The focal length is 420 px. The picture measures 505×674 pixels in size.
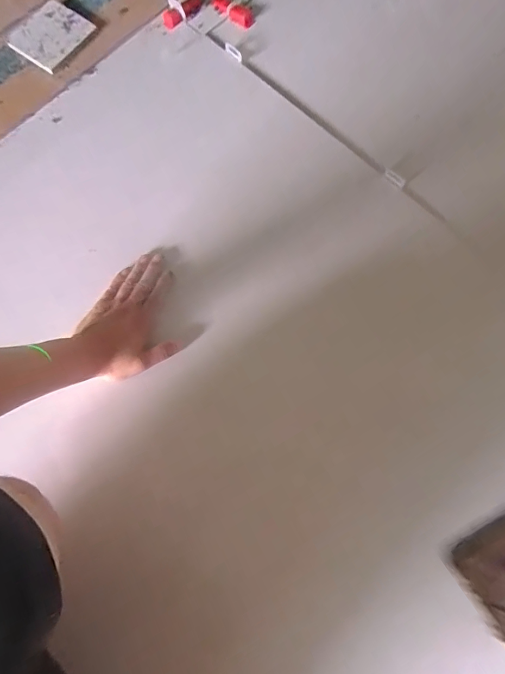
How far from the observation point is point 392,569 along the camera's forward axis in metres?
0.558

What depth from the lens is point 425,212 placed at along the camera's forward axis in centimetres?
65.9

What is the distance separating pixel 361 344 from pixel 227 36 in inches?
22.62

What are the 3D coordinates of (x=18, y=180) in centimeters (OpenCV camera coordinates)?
(-35.3, -23.7, 64.8)

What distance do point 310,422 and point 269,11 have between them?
706 mm

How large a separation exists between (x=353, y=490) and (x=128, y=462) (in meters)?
0.318

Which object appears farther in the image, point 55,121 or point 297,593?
point 55,121

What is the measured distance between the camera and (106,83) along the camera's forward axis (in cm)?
69.5

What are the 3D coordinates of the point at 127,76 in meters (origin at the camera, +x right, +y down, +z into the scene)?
(-0.204, -0.428, 0.700)

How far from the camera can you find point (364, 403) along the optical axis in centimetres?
60.0

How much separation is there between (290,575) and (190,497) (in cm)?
17.7

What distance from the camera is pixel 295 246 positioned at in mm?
616

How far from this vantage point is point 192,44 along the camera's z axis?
0.720m

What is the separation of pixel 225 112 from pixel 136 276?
13.20 inches

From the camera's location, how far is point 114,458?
546 millimetres

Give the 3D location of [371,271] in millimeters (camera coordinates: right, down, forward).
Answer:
(170, -92, 587)

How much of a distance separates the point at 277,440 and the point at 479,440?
0.922 feet

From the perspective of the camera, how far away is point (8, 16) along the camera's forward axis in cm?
69.7

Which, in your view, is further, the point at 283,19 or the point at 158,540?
the point at 283,19

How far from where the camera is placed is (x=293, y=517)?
0.596m

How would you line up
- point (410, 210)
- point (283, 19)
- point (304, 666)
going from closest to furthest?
1. point (304, 666)
2. point (410, 210)
3. point (283, 19)

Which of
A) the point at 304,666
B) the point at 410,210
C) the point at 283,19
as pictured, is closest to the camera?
the point at 304,666

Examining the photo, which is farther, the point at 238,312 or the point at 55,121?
the point at 55,121
